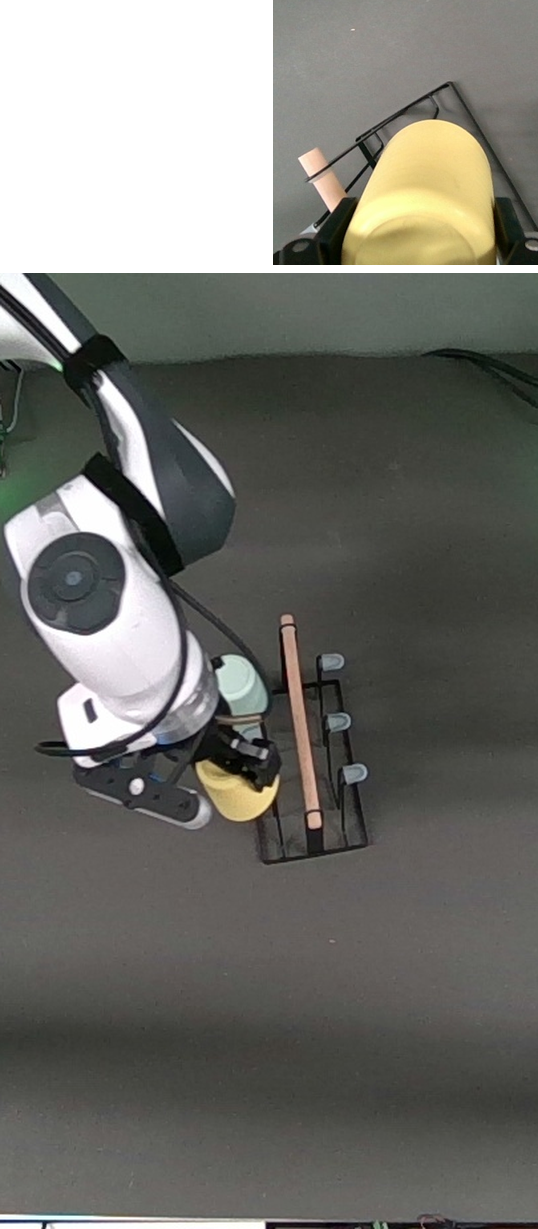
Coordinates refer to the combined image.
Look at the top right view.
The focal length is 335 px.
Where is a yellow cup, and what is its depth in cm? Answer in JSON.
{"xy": [421, 206], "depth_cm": 12.1}
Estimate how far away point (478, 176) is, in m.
0.16
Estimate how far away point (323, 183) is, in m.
0.21
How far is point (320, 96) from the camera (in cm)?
39.6
